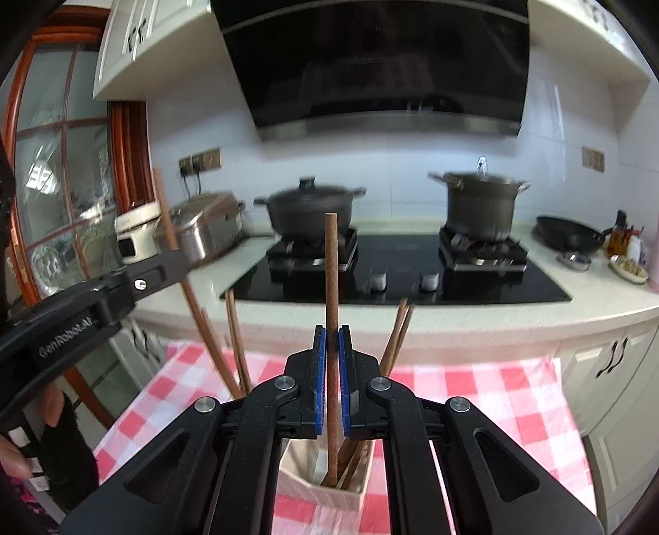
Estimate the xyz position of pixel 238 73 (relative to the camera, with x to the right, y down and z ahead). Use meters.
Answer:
(-0.286, -0.612, 0.567)

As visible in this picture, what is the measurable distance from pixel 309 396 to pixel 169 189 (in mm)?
1340

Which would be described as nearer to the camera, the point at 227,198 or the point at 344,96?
the point at 344,96

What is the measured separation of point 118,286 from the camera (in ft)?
0.275

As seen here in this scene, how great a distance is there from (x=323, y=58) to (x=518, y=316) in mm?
787

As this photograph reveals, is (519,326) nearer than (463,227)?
Yes

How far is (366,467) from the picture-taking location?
181 mm

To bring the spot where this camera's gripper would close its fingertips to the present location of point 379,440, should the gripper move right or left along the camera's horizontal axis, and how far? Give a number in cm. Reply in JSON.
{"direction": "right", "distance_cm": 6.7}

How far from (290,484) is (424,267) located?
1.720ft

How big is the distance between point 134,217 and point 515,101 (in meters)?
1.378

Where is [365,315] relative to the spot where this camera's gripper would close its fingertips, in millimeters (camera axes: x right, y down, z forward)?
(60, 39, 307)

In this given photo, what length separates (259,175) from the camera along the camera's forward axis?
0.935 meters

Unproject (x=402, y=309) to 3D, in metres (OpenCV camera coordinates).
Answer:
(0.057, 0.030, 0.194)

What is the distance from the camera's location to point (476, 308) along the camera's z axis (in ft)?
1.339

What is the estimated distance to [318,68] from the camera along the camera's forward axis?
0.557 m

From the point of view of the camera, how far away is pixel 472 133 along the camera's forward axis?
0.704 meters

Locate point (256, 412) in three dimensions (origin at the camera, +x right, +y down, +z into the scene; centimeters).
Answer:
(-2.2, 4.1, 6.4)

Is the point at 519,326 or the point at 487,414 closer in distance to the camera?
the point at 487,414

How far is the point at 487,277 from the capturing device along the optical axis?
0.498m

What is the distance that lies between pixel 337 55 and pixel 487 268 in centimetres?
69.3

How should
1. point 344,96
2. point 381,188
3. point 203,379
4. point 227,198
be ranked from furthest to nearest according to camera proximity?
point 381,188 > point 227,198 > point 344,96 > point 203,379

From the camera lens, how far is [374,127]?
713 millimetres

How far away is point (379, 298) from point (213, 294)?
1.258 feet

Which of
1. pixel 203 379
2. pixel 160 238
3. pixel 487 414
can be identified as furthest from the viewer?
pixel 160 238

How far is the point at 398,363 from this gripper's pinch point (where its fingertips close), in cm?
34.7

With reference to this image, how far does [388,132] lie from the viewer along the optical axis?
0.777 m

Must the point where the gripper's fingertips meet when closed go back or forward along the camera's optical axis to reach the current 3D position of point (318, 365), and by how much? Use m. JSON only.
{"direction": "back", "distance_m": 0.038}
